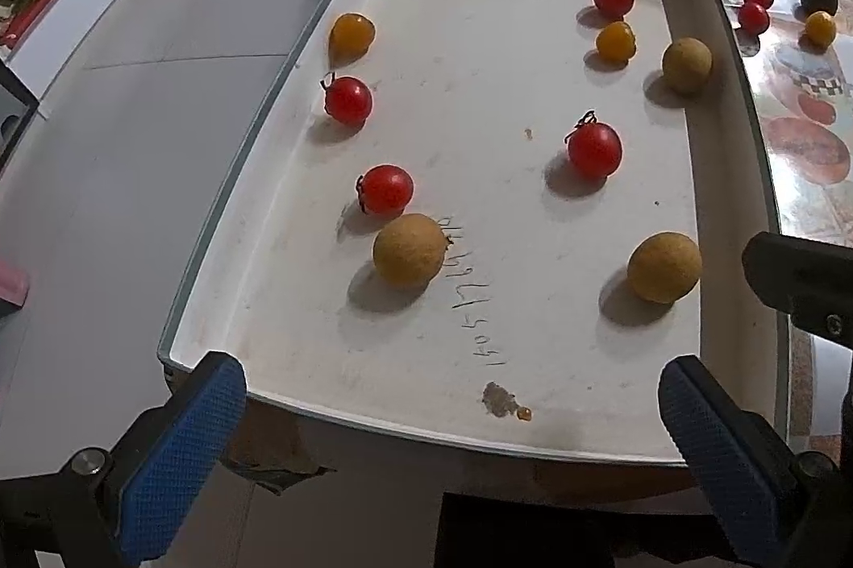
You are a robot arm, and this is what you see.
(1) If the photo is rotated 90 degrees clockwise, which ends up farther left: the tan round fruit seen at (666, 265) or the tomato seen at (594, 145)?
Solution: The tan round fruit
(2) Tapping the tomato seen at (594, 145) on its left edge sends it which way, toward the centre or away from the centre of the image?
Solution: Away from the centre
